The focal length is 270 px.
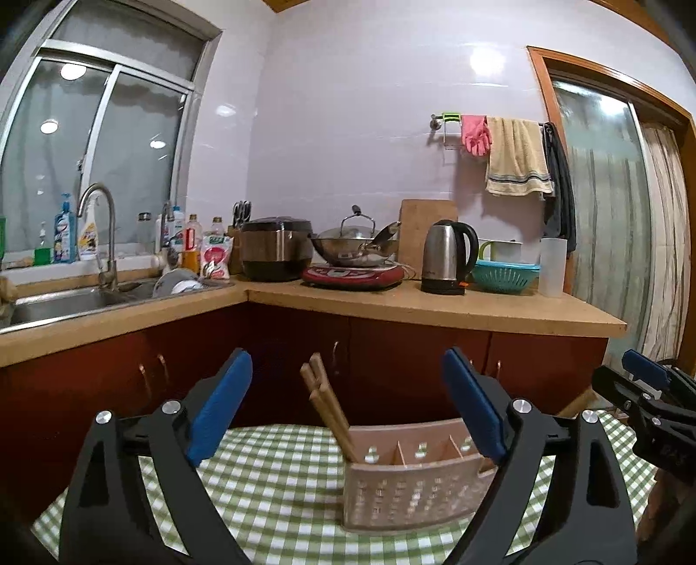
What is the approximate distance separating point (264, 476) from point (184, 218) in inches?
45.47

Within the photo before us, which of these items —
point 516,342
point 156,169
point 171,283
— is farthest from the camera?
point 156,169

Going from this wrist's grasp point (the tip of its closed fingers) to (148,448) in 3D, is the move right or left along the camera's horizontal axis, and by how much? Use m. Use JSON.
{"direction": "left", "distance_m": 0.062}

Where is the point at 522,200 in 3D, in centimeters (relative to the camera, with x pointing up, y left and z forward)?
(35.5, -76.1, 95.9)

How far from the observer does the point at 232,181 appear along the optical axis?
140.0 cm

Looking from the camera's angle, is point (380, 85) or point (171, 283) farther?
point (380, 85)

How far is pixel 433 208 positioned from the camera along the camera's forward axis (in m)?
1.096

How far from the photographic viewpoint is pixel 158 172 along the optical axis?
3.575 ft

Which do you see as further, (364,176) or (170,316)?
(364,176)

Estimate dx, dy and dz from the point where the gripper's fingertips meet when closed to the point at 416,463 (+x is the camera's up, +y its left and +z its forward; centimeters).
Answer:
(-18.4, -8.1, 13.0)

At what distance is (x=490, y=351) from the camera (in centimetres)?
57.4

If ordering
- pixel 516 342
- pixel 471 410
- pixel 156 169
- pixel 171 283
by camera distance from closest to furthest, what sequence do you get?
pixel 471 410
pixel 516 342
pixel 171 283
pixel 156 169

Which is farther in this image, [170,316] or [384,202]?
[384,202]

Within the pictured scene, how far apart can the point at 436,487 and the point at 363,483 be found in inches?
3.04

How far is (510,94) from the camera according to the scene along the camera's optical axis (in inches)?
34.72

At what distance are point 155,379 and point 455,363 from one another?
68.5cm

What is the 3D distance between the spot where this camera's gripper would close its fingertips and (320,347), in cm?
64.6

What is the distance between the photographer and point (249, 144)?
4.804 ft

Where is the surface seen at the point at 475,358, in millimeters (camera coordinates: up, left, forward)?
(-192, -314, 591)

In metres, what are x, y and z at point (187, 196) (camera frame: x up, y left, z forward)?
(0.425, 0.810, 1.127)

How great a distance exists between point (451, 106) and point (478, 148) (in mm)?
315

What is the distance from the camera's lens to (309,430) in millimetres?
453

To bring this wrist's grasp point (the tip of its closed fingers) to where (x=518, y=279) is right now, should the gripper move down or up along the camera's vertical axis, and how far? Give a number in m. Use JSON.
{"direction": "up", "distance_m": 0.040}

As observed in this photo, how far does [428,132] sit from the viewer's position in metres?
1.079

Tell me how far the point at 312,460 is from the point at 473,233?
0.711m

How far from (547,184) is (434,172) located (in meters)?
0.519

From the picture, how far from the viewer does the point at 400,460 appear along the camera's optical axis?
238mm
